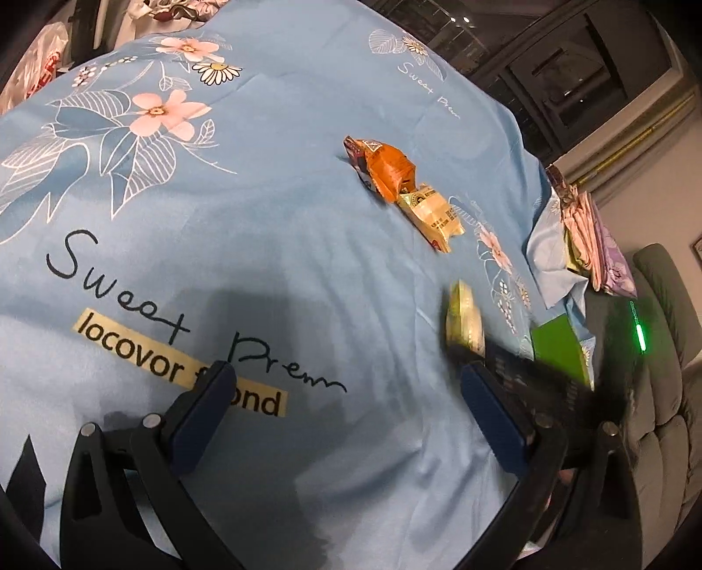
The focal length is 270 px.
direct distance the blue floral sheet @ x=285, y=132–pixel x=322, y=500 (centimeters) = 28.5
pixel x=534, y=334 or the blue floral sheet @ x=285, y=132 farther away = pixel x=534, y=334
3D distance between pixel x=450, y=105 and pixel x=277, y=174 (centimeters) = 48.7
